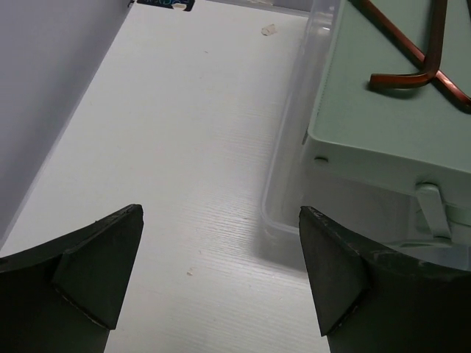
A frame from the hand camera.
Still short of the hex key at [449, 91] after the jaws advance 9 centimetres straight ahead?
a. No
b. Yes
b. Yes
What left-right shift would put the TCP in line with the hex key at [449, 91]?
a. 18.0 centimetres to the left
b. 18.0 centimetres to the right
b. 18.0 centimetres to the right
